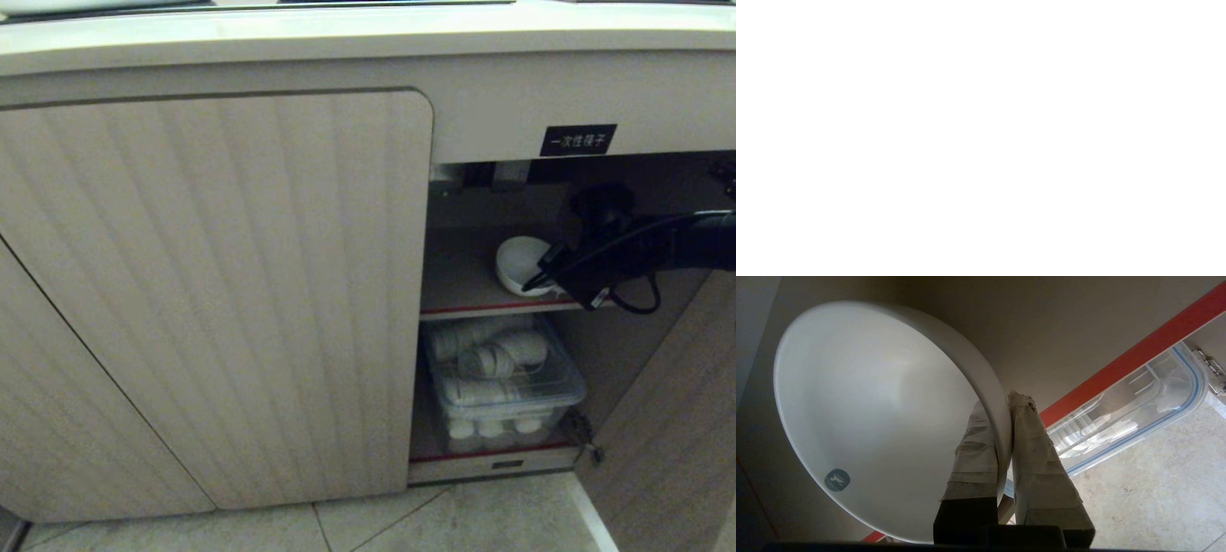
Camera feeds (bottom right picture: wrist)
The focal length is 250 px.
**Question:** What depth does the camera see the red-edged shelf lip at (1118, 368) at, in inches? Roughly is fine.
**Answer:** 5 in

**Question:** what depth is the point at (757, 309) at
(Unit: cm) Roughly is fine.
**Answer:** 23 cm

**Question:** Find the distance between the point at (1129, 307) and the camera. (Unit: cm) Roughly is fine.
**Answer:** 11 cm

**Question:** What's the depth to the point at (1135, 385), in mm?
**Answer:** 285 mm

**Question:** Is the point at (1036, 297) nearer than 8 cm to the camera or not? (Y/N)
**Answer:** N

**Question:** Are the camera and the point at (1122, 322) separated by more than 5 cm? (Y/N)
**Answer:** Y

